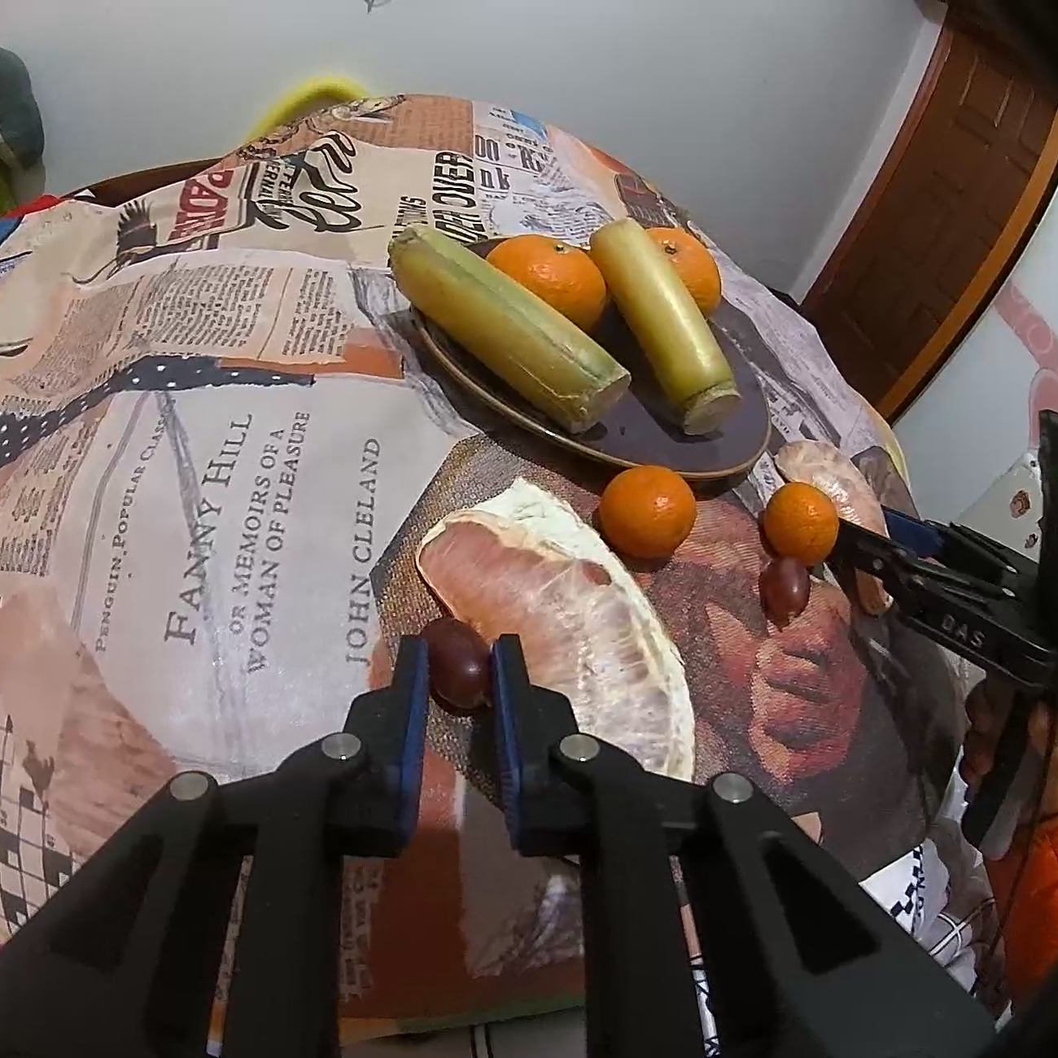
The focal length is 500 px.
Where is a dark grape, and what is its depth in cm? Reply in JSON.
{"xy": [456, 664], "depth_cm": 12.2}
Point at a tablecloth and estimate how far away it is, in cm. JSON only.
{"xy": [154, 424], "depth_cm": 15.0}
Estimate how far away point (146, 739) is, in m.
0.103
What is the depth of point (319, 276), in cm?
22.4
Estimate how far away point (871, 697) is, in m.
0.148
